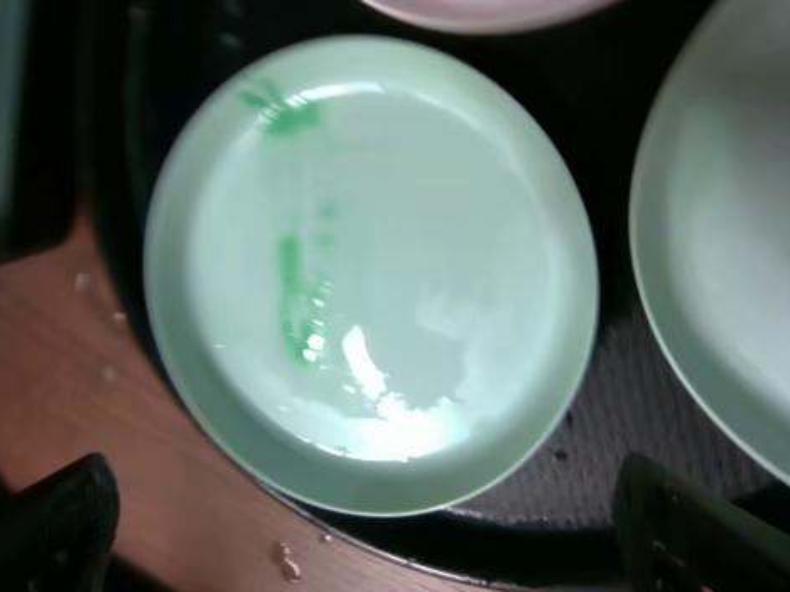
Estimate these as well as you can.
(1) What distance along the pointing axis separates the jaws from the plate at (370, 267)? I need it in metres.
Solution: That'd be 0.142m.
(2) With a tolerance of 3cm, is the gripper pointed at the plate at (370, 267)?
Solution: Yep
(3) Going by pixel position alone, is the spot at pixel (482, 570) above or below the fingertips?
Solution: The spot at pixel (482, 570) appears below the fingertips in the image.
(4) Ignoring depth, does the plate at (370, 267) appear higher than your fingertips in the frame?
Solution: Yep.
